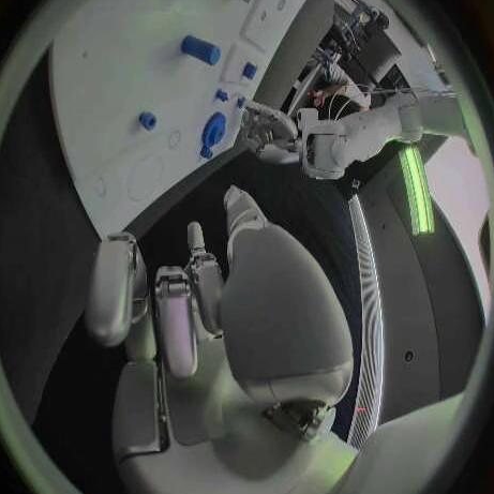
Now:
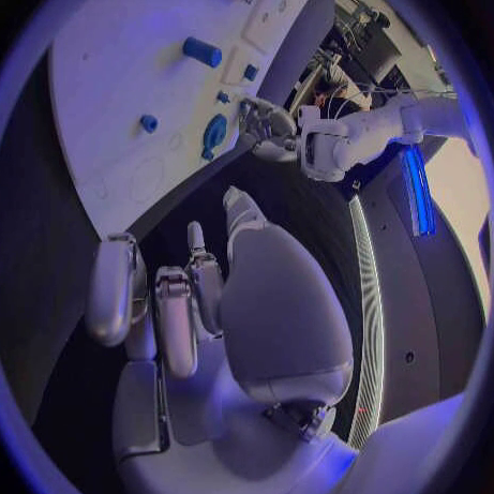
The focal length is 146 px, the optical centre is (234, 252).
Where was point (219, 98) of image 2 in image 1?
[218, 96]
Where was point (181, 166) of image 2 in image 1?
[180, 164]
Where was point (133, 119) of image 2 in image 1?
[132, 117]
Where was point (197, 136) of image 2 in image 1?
[196, 134]
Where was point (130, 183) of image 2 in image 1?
[128, 181]
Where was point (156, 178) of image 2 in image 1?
[155, 176]
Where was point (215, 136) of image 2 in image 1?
[214, 134]
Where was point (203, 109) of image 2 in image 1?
[201, 107]
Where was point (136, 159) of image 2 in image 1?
[135, 156]
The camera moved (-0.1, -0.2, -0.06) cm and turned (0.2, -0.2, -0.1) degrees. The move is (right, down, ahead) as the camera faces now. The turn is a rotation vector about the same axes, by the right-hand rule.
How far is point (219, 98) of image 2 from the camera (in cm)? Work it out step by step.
Match in image 1: (218, 96)
Lens distortion: too large to triangulate
Depth ~ 18.8 cm
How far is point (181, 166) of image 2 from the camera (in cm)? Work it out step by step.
Match in image 1: (180, 164)
Lens distortion: too large to triangulate
Depth ~ 23.9 cm
